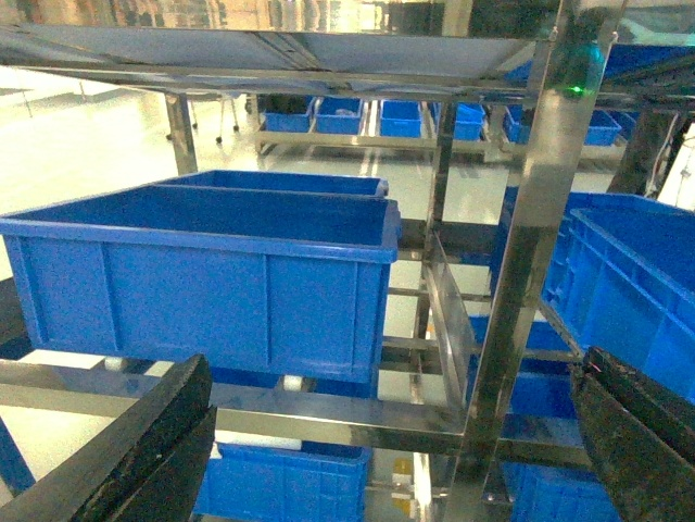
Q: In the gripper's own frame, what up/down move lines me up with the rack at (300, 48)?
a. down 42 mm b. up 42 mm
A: b.
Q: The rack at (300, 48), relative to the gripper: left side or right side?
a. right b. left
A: b.
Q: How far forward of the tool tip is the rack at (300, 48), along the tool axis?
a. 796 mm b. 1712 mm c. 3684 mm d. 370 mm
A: d.
